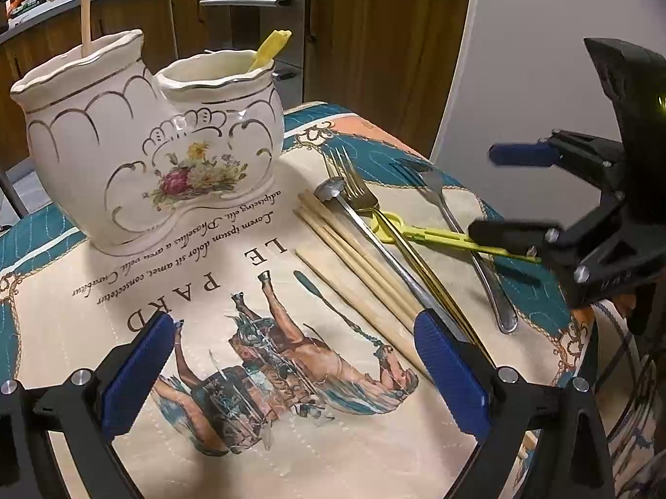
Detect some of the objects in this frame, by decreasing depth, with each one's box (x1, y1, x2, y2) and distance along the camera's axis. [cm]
- wooden chopstick: [298, 191, 422, 316]; 22.4 cm
- gold fork: [326, 147, 494, 365]; 22.3 cm
- silver spoon: [314, 177, 471, 342]; 22.2 cm
- yellow-green plastic utensil: [365, 211, 540, 263]; 18.1 cm
- wooden chopstick: [294, 208, 416, 333]; 16.8 cm
- silver fork: [396, 159, 518, 334]; 15.1 cm
- wooden chopstick: [295, 248, 432, 383]; 14.5 cm
- yellow-green plastic utensil: [247, 30, 291, 72]; 14.4 cm
- white ceramic utensil holder: [11, 30, 283, 256]; 13.0 cm

